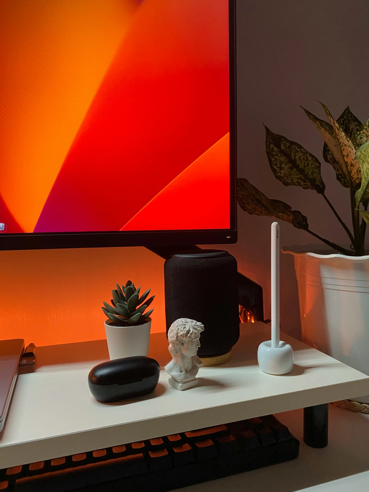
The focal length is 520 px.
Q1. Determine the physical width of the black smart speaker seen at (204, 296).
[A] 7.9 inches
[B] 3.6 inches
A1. B

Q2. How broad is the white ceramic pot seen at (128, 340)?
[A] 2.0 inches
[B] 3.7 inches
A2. A

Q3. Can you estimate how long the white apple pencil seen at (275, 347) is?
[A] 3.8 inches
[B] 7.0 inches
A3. B

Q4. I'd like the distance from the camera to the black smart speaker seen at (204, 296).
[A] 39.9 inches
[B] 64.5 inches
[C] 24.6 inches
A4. C

